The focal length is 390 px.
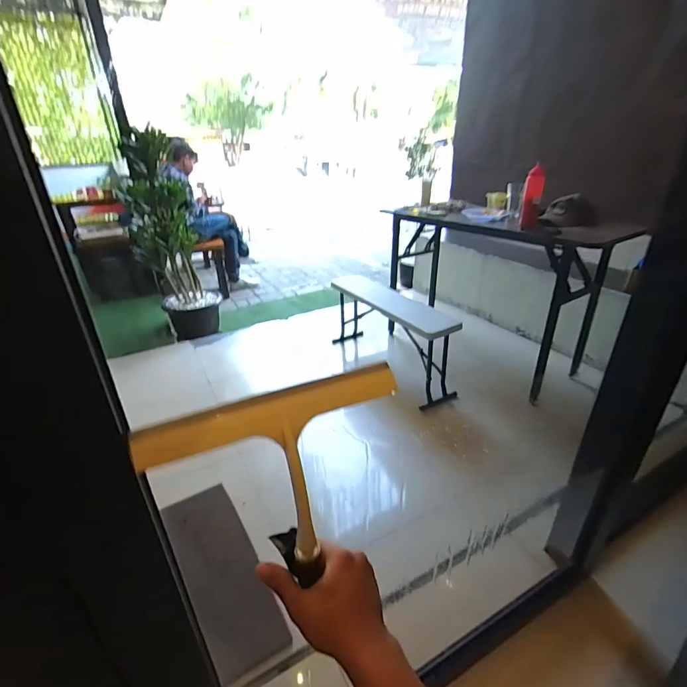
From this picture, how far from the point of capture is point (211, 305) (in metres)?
2.562

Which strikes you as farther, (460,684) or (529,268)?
(529,268)

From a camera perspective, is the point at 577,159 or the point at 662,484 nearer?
the point at 662,484

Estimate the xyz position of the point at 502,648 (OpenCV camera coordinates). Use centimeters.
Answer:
(37.1, 70.8, 91.1)

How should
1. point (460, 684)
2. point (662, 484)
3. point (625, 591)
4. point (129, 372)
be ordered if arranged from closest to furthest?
1. point (460, 684)
2. point (625, 591)
3. point (662, 484)
4. point (129, 372)

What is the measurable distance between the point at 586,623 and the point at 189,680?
0.950m

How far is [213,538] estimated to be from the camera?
117.4 cm

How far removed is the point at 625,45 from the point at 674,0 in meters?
0.227

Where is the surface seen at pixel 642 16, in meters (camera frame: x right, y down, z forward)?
(1.149, -1.253, 1.504)

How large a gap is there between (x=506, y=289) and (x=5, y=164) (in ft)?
7.962

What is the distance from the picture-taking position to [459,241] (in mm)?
2556

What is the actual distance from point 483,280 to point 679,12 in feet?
4.524

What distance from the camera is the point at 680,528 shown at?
46.29 inches

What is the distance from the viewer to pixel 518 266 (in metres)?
2.232

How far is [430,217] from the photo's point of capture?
1999mm

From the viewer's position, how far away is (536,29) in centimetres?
199.2

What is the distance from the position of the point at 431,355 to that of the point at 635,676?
110.6 centimetres

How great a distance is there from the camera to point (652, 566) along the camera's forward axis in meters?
1.064

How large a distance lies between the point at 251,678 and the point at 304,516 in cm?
82.9

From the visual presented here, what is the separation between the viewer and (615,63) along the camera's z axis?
1650 mm

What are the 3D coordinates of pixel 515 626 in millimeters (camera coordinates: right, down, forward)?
(401, 659, 913)

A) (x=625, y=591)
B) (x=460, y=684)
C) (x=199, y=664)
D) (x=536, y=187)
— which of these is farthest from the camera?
(x=536, y=187)

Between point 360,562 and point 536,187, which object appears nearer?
point 360,562
